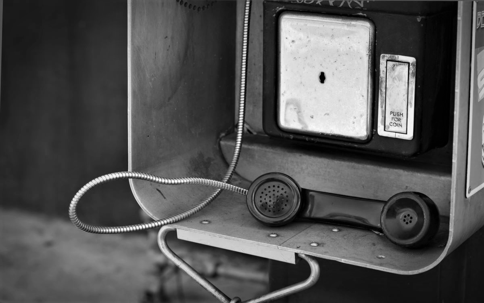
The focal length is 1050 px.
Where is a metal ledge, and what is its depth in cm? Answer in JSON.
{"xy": [301, 239], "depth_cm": 114.6}
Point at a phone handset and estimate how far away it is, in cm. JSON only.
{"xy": [345, 210], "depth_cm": 117.1}
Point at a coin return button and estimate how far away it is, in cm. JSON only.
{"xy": [396, 96], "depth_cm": 114.0}
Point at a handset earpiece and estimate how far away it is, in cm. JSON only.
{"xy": [409, 219], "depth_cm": 109.8}
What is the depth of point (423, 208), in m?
1.09
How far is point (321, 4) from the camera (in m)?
1.17
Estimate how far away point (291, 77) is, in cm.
121.6
